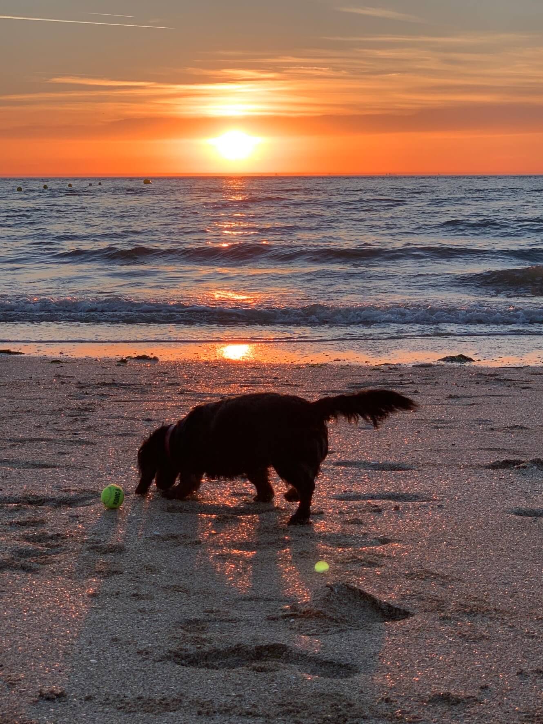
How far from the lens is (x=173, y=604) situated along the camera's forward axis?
10.6 feet

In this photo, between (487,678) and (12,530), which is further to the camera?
(12,530)

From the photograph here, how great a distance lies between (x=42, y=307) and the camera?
14.0 m

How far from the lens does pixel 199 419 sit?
182 inches

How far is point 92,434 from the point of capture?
600 centimetres

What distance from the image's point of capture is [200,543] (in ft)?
13.1

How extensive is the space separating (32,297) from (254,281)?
5.32 metres

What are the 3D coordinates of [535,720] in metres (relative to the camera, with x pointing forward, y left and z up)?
(2.40, -0.81, -1.11)

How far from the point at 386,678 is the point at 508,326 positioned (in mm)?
10663

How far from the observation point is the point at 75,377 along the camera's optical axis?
8320 millimetres

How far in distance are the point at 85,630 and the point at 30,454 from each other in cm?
261

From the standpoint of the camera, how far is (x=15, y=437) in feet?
19.2

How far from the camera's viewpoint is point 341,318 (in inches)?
519

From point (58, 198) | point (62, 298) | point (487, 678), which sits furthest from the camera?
point (58, 198)

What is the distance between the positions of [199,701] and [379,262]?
19.5 m

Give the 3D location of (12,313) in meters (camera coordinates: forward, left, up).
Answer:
(13.58, 4.52, 0.84)

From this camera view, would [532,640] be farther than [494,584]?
No

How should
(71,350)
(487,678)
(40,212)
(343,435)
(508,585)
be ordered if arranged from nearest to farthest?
(487,678)
(508,585)
(343,435)
(71,350)
(40,212)

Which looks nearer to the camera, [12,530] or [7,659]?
[7,659]

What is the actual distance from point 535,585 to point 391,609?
69cm

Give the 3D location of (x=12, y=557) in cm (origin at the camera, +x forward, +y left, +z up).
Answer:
(366, 122, -92)

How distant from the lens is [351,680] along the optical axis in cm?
265

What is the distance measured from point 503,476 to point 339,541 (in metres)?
1.54
